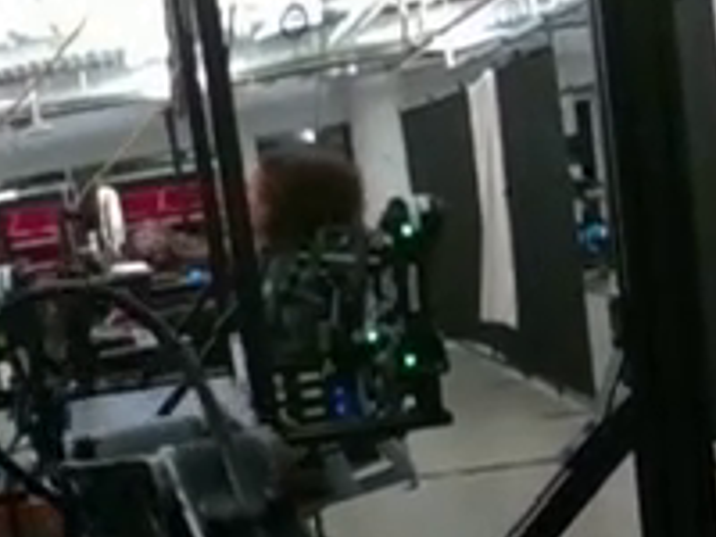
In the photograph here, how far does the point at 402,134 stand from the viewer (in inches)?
220.85

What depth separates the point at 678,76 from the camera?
724 millimetres

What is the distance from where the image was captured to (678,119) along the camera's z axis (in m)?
0.725

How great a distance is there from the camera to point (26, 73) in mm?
5216

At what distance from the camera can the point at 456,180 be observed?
5671 millimetres

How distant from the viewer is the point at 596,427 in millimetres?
742
